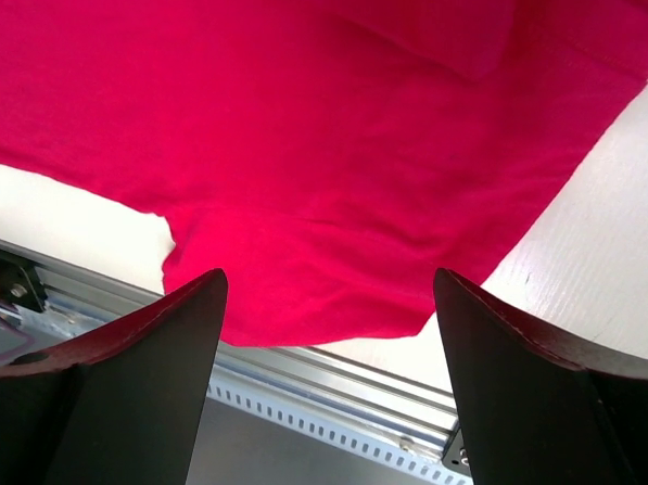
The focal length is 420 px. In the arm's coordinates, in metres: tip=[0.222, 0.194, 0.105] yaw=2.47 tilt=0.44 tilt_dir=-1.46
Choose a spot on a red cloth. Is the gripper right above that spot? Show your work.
Red cloth: at (322, 160)
Going straight down, the gripper lands at: (388, 168)
Error right in the picture ≈ -0.037 m
Error up in the picture ≈ 0.000 m
Picture right, in the arm's axes = (cos(yaw), sin(yaw)) = (cos(2.47), sin(2.47)) = (-0.783, 0.622)
Picture up, in the arm's axes = (-sin(yaw), cos(yaw)) = (-0.622, -0.783)
Move = error right * picture right + error up * picture up = -0.037 * (-0.783, 0.622) + 0.000 * (-0.622, -0.783) = (0.029, -0.023) m
Target = tip + move = (0.222, 0.194) + (0.029, -0.023) = (0.251, 0.171) m
Length of the move = sqrt(0.029^2 + (-0.023)^2) = 0.037 m
Lined up (within 0.02 m)? 0.037 >= 0.02, so no
